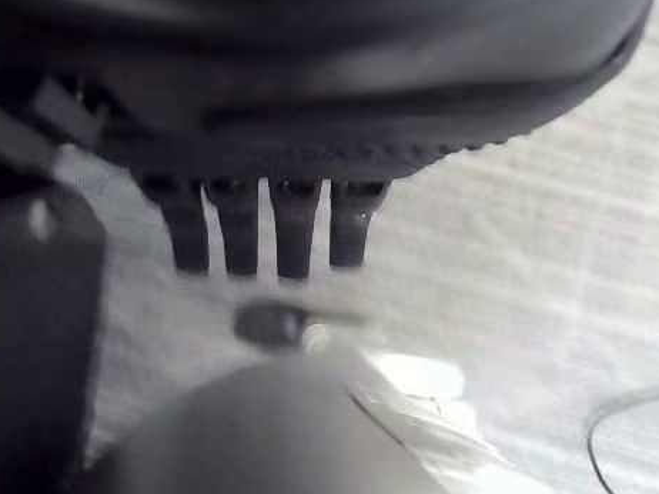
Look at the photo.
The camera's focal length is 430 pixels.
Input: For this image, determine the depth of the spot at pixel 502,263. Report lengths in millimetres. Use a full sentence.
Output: The spot at pixel 502,263 has a depth from the camera of 622 mm.
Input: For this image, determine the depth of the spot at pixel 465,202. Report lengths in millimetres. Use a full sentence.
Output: The spot at pixel 465,202 has a depth from the camera of 618 mm.
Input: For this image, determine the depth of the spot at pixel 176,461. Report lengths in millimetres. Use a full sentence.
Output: The spot at pixel 176,461 has a depth from the camera of 74 mm.
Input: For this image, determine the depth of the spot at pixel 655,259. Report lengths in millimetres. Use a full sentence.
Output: The spot at pixel 655,259 has a depth from the camera of 643 mm.
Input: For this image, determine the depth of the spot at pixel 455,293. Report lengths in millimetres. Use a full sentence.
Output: The spot at pixel 455,293 has a depth from the camera of 616 mm.
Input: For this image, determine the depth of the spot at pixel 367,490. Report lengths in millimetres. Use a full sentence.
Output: The spot at pixel 367,490 has a depth from the camera of 86 mm.
